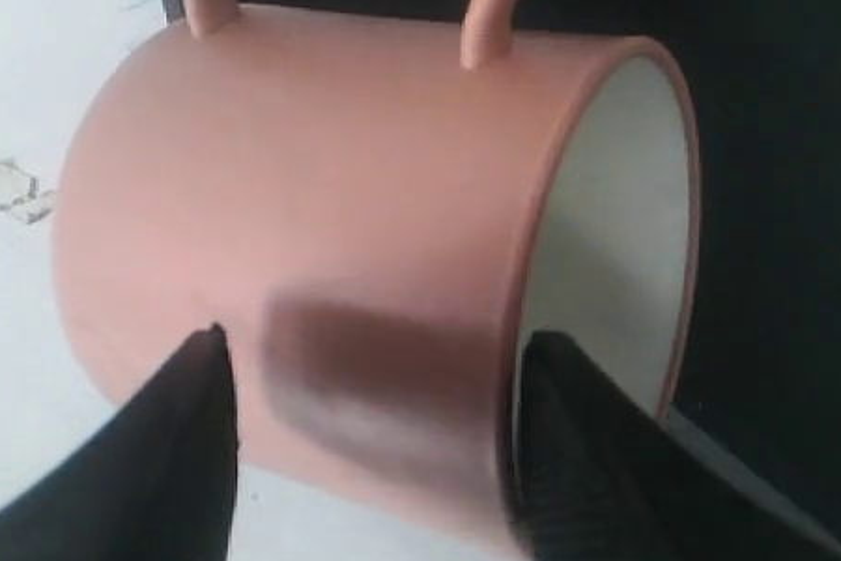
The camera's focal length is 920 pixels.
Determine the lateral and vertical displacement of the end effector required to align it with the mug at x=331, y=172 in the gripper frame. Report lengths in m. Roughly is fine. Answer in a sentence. To aim the arm at the mug at x=331, y=172, jog it 0.01 meters to the left and 0.02 meters up.
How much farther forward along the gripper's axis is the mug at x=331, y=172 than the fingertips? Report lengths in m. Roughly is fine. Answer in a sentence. Ignoring sideways offset, the mug at x=331, y=172 is ahead of the fingertips along the gripper's axis by 0.02 meters.
